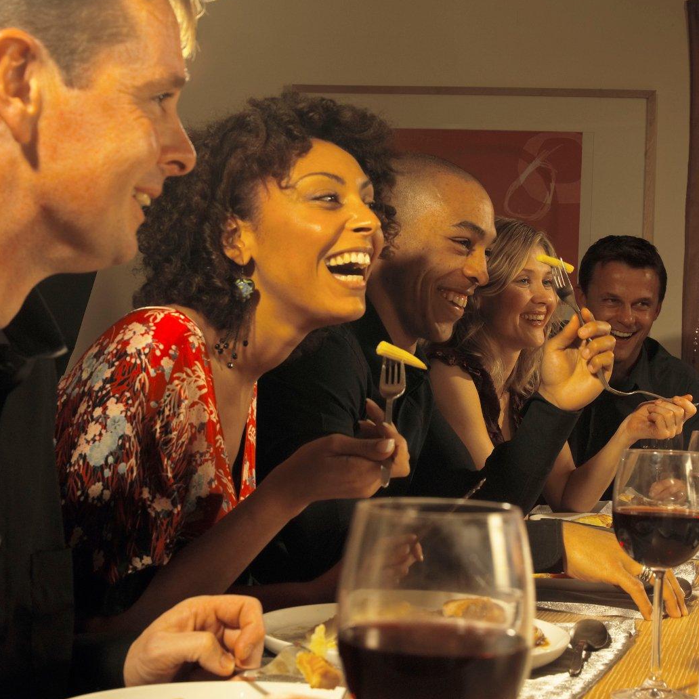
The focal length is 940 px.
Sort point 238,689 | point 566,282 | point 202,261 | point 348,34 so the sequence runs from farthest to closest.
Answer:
point 566,282 → point 348,34 → point 202,261 → point 238,689

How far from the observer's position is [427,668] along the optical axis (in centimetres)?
38

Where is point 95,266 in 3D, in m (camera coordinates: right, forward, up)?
(-0.29, 1.09, 0.10)

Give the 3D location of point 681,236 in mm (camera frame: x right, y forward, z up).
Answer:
(783, 2221, 267)

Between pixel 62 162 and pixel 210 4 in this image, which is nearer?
pixel 62 162

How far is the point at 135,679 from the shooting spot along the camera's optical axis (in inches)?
28.9

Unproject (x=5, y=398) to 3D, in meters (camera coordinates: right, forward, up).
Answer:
(-0.32, 0.87, -0.05)

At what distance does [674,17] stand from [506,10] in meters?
0.44

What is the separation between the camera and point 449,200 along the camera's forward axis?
1924 millimetres

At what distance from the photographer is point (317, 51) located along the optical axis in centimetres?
167

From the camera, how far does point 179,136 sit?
3.70 ft

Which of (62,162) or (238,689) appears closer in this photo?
(238,689)

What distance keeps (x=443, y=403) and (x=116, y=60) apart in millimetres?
1214

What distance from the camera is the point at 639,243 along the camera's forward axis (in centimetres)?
216

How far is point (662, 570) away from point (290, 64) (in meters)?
1.12

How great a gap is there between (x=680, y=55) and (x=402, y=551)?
2.04m

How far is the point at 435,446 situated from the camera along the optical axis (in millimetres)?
1949

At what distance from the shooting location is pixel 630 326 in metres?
2.38

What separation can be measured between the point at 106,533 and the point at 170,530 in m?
0.09

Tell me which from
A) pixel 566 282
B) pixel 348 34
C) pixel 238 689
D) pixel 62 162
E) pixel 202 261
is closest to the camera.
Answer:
pixel 238 689

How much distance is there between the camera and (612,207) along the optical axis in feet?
6.98

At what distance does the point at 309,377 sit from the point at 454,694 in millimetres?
1137
